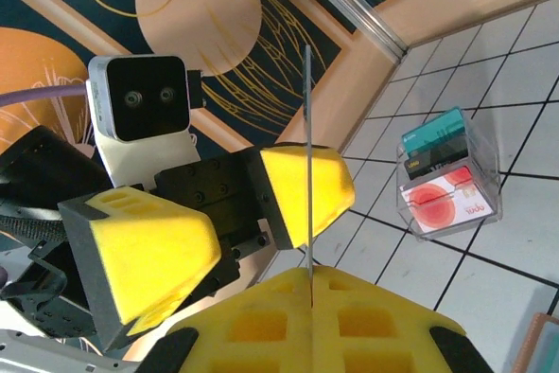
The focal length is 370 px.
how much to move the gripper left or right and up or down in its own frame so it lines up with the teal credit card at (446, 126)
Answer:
0.17 m to the right, then 0.10 m down
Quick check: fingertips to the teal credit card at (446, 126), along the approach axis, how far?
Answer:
0.34 m
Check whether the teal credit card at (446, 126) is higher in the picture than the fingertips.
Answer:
yes
